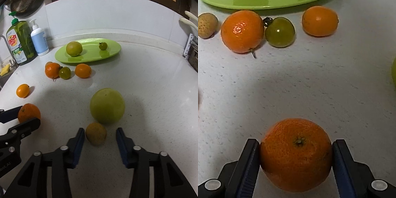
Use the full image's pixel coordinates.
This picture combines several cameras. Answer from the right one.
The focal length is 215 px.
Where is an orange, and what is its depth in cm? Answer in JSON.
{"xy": [296, 154], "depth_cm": 10.1}
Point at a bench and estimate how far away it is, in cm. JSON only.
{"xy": [333, 80], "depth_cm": 18.6}
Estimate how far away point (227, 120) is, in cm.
16.2
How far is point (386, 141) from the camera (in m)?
0.152
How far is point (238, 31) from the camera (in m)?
0.178
